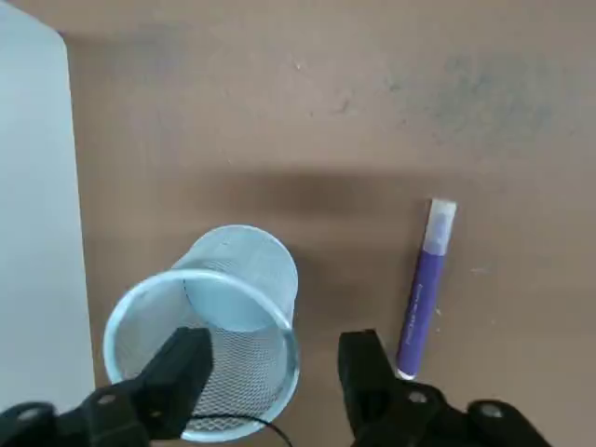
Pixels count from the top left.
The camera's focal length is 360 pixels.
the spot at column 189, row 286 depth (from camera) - 10.0 inches
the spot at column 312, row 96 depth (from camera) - 8.8 inches
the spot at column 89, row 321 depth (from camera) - 10.4 inches
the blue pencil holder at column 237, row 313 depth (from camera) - 10.1 inches
